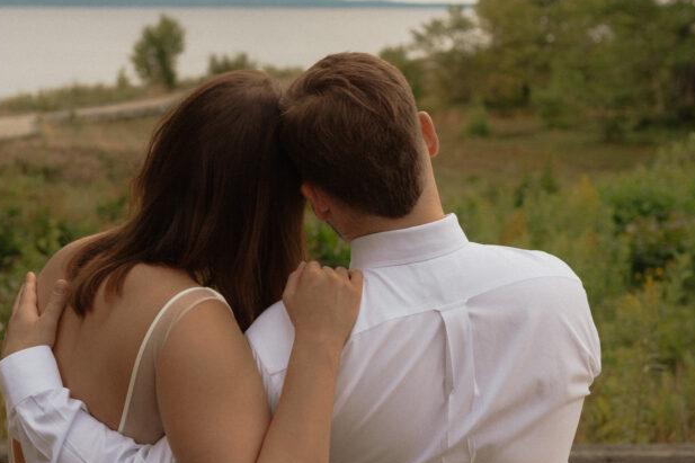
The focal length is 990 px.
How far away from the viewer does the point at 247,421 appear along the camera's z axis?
58.8 inches

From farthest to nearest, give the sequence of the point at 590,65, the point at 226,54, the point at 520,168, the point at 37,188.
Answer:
the point at 226,54 > the point at 590,65 > the point at 520,168 > the point at 37,188

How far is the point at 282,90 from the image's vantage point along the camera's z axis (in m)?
1.73

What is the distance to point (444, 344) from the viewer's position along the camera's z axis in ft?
5.38

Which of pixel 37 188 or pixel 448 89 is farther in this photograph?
pixel 448 89

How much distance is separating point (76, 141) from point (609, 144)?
15.5m

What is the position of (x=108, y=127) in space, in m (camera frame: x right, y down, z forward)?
(-7.46, -3.24, 30.41)

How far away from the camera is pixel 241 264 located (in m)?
1.79

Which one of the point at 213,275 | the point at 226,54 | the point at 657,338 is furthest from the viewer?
the point at 226,54

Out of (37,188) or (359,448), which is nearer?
(359,448)

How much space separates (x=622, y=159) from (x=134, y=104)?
19634mm

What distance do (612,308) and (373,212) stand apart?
5456 mm

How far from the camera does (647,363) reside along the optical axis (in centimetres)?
490

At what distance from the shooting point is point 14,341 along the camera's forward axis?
5.81 feet

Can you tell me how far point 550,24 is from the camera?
37773mm

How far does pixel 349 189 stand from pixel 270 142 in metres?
0.17

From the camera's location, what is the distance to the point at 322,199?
171 cm

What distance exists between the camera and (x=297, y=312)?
155 cm

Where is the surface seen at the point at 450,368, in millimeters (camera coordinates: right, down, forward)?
(166, 224, 1638)

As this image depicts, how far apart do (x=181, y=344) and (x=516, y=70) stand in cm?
3537

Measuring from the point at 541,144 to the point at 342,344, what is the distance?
2887cm

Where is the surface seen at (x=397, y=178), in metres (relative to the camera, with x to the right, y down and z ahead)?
(0.08, -0.09, 1.66)

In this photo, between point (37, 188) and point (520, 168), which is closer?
point (37, 188)
